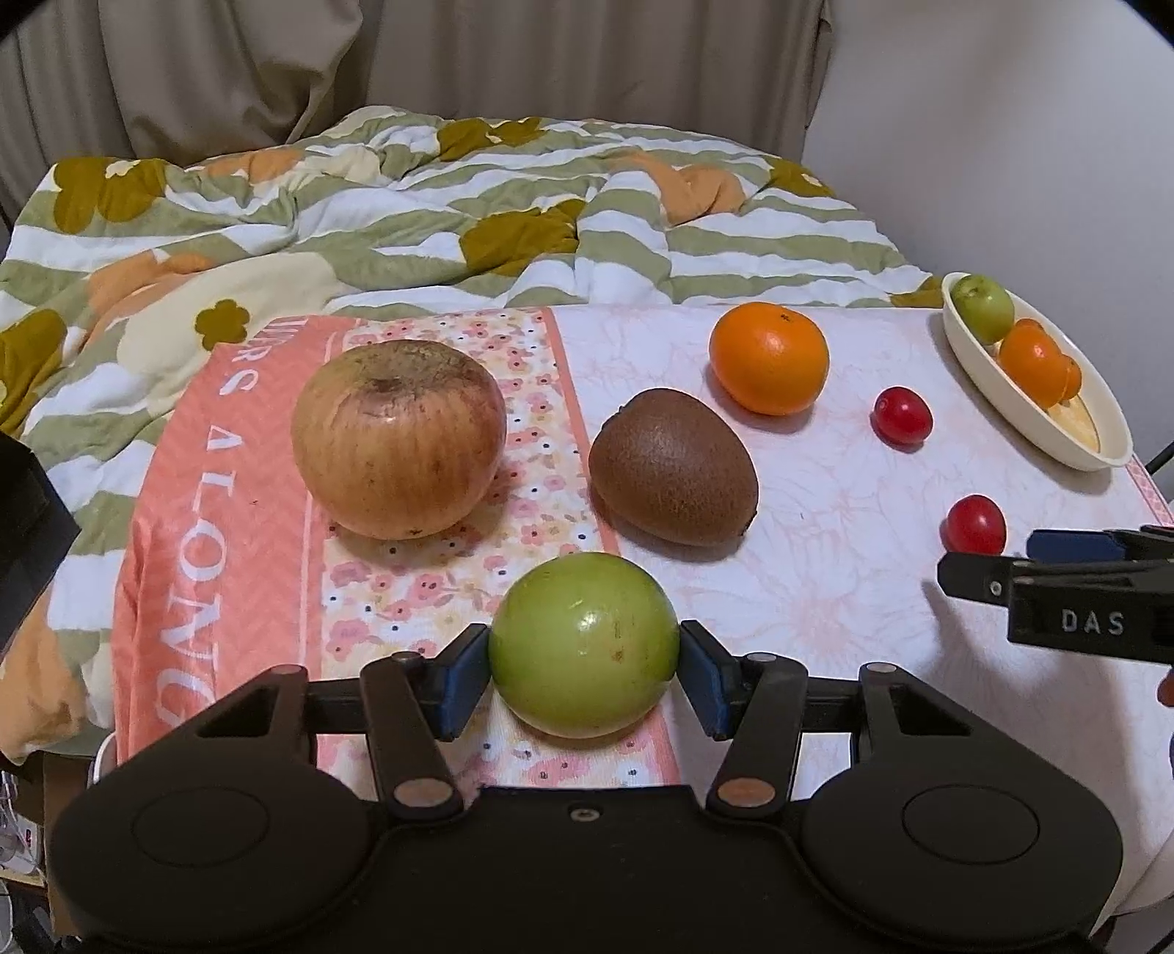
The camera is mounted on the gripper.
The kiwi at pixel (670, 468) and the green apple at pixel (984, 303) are 30.9 centimetres apart.
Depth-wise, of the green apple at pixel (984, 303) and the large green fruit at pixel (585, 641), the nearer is the large green fruit.
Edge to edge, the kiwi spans 6.3 centimetres.
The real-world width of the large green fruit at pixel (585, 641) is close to 4.8 centimetres.
